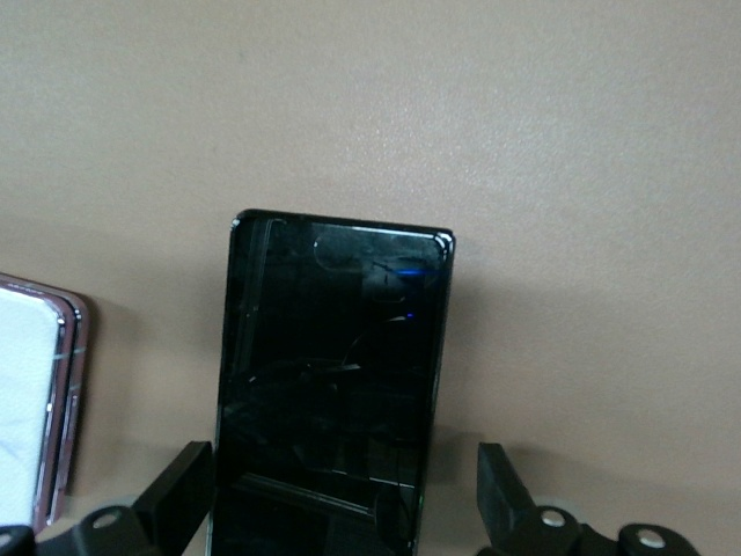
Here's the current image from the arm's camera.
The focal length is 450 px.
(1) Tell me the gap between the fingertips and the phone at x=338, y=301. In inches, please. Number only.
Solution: 2.5
